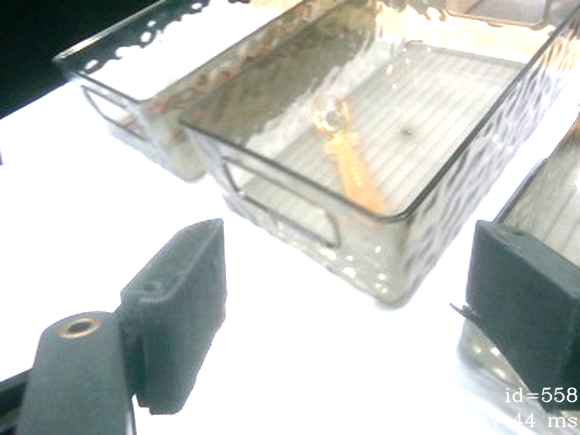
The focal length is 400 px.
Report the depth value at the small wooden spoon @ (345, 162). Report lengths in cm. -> Roughly 27.3 centimetres.
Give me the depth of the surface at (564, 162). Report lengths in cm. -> Roughly 20.1 centimetres.
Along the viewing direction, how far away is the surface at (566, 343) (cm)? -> Roughly 6.6 centimetres.
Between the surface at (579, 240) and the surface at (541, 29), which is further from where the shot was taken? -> The surface at (541, 29).
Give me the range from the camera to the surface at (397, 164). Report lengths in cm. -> Roughly 27.7 centimetres.
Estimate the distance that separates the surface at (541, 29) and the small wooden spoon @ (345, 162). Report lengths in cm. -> Roughly 19.7 centimetres.
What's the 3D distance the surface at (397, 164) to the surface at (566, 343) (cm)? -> Roughly 22.1 centimetres.
